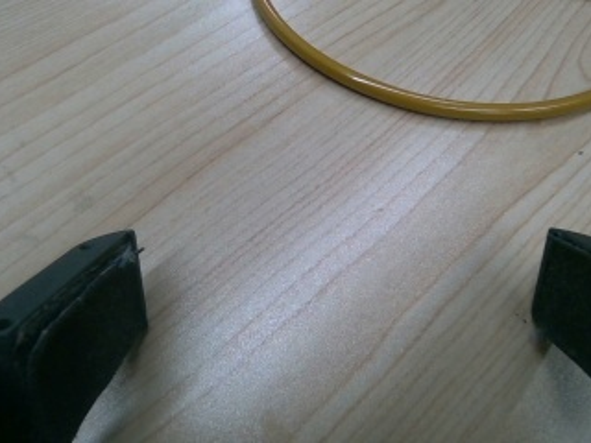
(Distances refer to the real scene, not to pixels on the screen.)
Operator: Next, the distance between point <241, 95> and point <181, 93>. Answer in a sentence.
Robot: That's roughly 1.9 cm.
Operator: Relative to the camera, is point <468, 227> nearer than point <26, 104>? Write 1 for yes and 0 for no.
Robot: 1
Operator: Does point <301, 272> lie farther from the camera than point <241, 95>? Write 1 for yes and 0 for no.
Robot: 0
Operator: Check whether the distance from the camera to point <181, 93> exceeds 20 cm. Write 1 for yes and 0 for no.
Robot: 0
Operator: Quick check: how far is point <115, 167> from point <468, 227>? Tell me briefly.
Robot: 10.0 cm
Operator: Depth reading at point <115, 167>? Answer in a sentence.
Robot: The camera is 11.6 cm from point <115, 167>.
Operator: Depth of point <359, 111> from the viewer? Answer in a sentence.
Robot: It's about 12.4 cm away.
